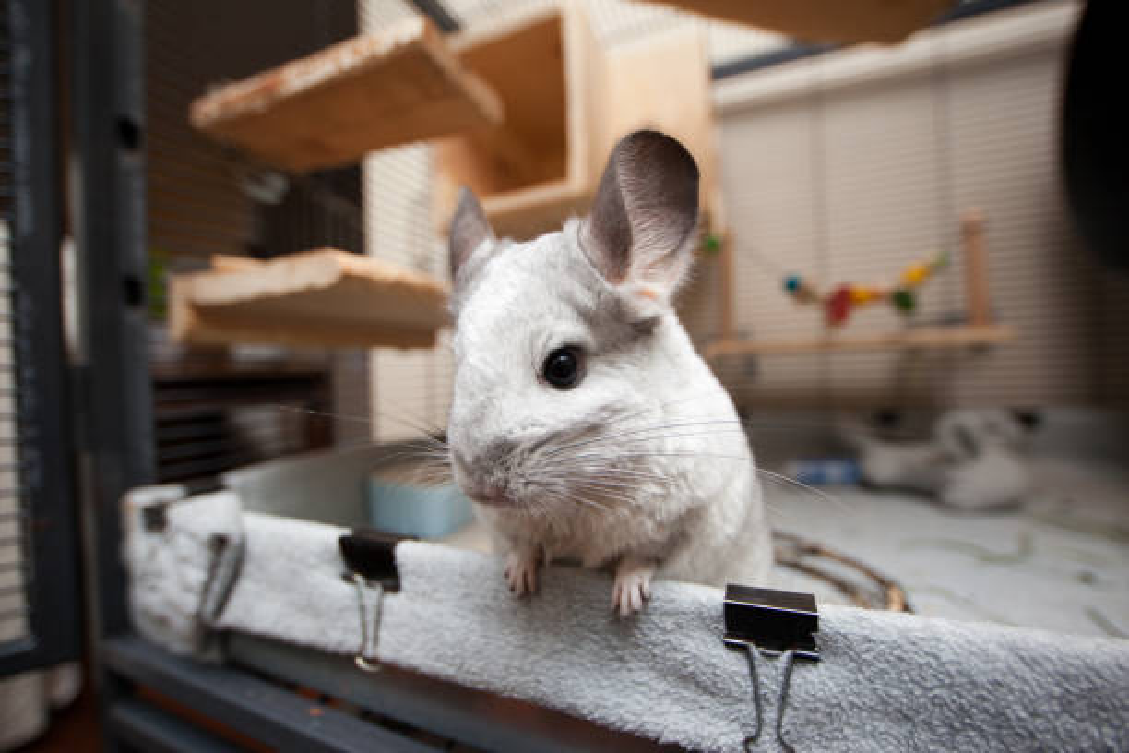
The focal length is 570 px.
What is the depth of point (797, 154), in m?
0.795
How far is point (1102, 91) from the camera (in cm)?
51.6
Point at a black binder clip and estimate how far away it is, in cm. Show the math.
Pixel: (369, 584)
Edge pixels: (369, 528), (369, 670)
Size in the image = 670 - 528 = 142 px
Physical size ~ 6.6 cm
Distance from the camera = focal length * physical size / size in the image = 570 * 6.6 / 142 = 26.5 cm
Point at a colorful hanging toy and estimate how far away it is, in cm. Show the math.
Pixel: (867, 294)
Edge pixels: (797, 301), (947, 264)
Size in the image = sqrt((947 - 797)**2 + (301 - 264)**2) = 154 px
Physical size ~ 15.2 cm
Distance from the camera = focal length * physical size / size in the image = 570 * 15.2 / 154 = 56.3 cm
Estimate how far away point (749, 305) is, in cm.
81.4
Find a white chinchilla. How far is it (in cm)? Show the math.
Pixel: (600, 394)
Edge pixels: (615, 150), (641, 608)
Size in the image = sqrt((641 - 615)**2 + (608 - 150)**2) = 459 px
Physical size ~ 18.0 cm
Distance from the camera = focal length * physical size / size in the image = 570 * 18.0 / 459 = 22.4 cm
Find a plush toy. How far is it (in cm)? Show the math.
Pixel: (956, 460)
Edge pixels: (860, 464), (1022, 456)
Size in the image = sqrt((1022 - 860)**2 + (464 - 456)**2) = 162 px
Physical size ~ 16.7 cm
Distance from the camera = focal length * physical size / size in the image = 570 * 16.7 / 162 = 58.8 cm
